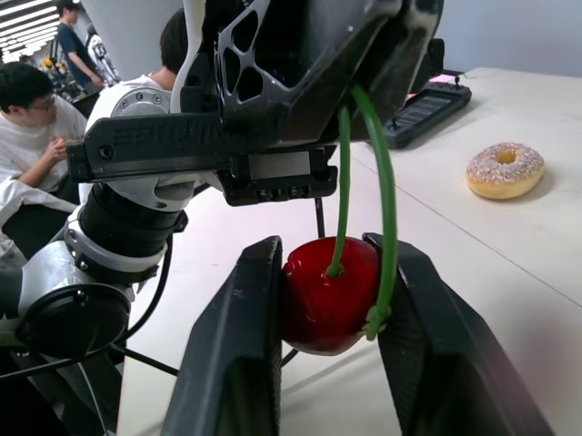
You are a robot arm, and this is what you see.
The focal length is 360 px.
i need the depth for pixel (244,298)
I need it in m. 0.065 metres
Find the real distance, not the image one, between pixel (244,298) and pixel (536,306). I need it in m. 0.304 metres
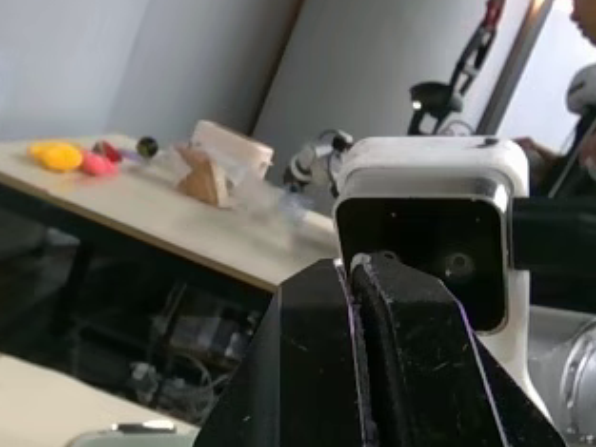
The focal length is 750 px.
i need the depth for pixel (496,174)
I need it in m. 0.186 metres
Find the real distance, not the image one, between pixel (496,174) and pixel (579,151). I need it in m. 1.060 metres
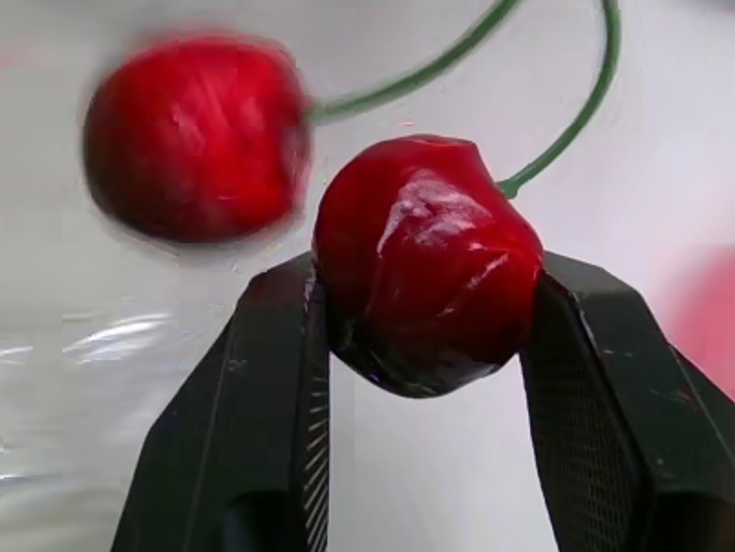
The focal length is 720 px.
i need the depth for pixel (463,203)
I need it in m. 0.086 metres
Find the real distance, not the image one, between pixel (330,346) and pixel (262,167). I need it in m. 0.025 metres
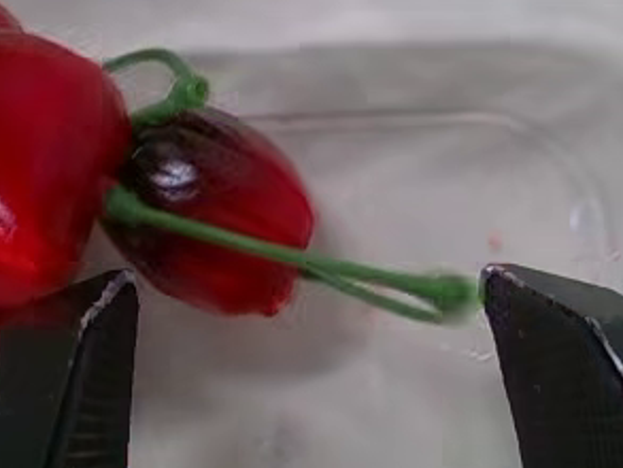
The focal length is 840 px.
i need the depth for pixel (54,203)
I need it in m. 0.091 metres
Find the real distance, not the image one, between the thin stem near (281,260) and pixel (54,203). I need it in m. 0.037 metres
